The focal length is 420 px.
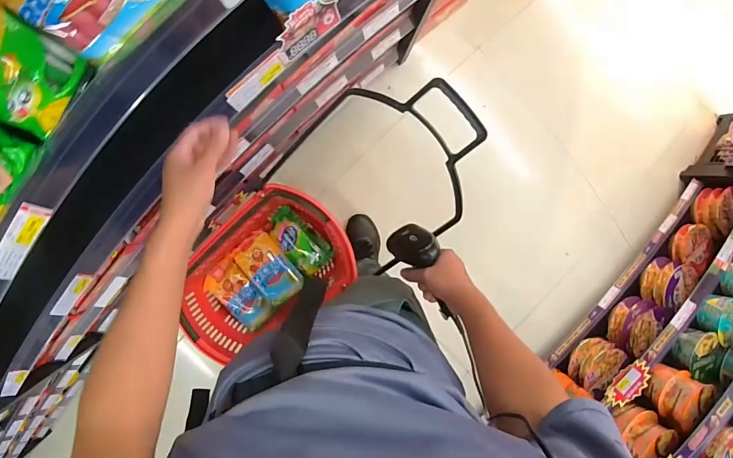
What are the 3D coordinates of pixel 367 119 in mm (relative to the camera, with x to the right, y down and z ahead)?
(7, -338, 1282)

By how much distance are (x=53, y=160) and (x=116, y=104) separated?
0.07 meters

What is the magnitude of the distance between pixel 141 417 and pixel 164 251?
16.3 cm

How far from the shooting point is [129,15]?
0.818ft

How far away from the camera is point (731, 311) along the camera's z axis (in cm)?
81.0

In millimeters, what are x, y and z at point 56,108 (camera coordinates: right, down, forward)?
(-247, -106, 267)

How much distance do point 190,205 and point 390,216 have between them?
954 millimetres

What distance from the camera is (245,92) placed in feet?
1.78

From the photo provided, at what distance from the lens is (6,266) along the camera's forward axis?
0.30 meters

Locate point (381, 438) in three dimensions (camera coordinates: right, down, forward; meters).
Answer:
(0.013, 0.148, 0.274)

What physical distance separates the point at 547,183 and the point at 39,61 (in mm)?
1533

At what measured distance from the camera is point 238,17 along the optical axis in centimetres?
52.4

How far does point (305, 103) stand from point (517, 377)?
0.72 metres

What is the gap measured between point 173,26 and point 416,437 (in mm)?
368

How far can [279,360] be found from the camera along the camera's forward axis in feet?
1.24

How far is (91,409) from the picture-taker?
0.29m

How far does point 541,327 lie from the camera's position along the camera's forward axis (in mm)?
1299

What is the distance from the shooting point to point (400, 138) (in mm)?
1289
